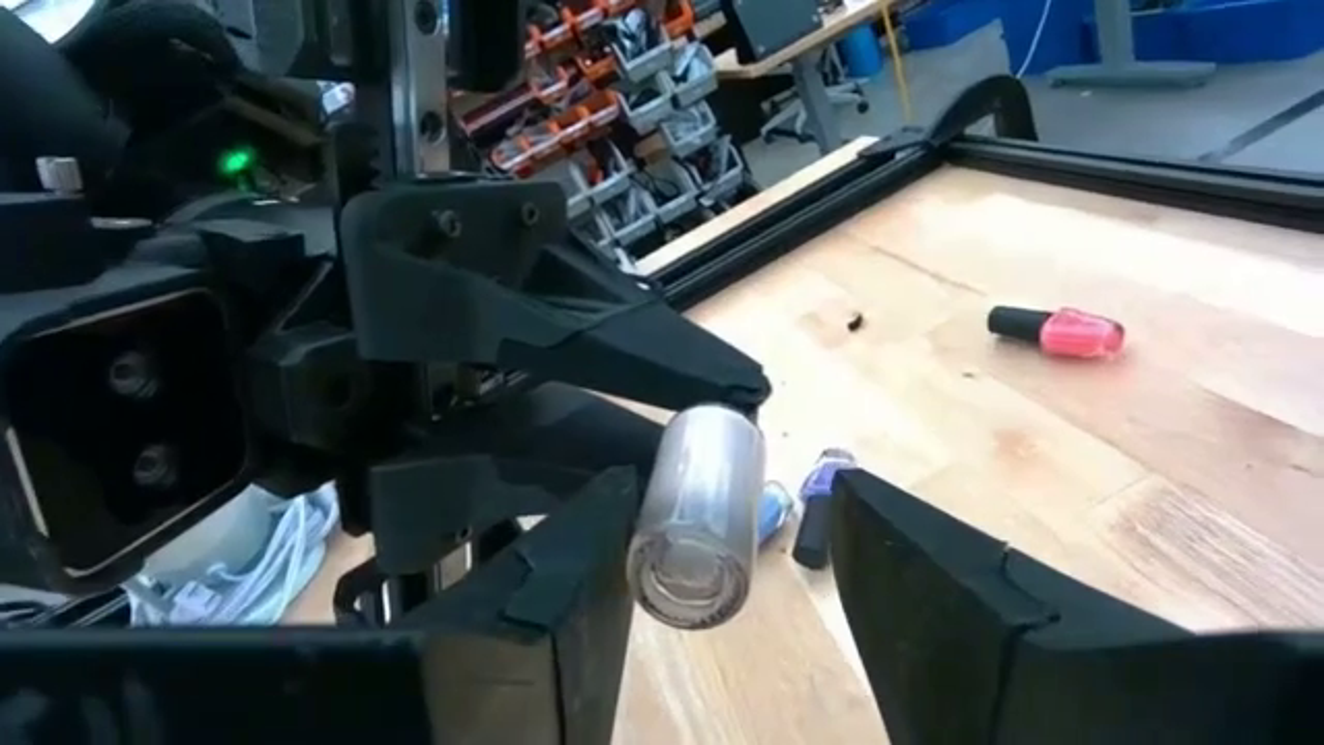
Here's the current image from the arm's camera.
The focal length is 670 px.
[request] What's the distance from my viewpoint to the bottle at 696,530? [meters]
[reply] 0.09 meters or so.
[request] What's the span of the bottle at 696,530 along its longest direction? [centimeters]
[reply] around 4 centimeters
